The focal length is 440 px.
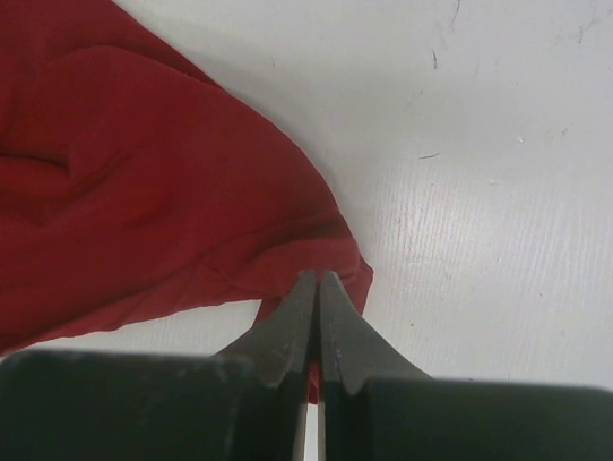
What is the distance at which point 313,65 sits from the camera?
1.028ft

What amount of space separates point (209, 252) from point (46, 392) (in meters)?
0.28

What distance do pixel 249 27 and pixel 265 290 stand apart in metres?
0.19

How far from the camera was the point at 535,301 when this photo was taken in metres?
0.32

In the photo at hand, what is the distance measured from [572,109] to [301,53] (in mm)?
194

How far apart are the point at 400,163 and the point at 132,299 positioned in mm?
221

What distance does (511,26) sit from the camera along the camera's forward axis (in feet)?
0.98

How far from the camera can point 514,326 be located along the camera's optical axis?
1.061 feet

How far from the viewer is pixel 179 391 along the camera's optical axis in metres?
0.04

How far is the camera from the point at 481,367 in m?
0.33

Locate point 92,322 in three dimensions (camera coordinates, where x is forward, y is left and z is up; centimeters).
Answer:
(33.4, 16.2, -6.9)

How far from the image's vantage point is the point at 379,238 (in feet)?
1.06

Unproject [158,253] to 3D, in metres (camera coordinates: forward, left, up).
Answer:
(0.324, 0.108, -0.016)

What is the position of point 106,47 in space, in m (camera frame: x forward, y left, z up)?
(0.309, 0.140, 0.129)

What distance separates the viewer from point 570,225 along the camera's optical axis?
0.31m

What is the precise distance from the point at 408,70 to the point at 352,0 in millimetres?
63

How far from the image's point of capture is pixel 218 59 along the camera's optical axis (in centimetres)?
31.8

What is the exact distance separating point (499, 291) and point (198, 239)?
222 millimetres
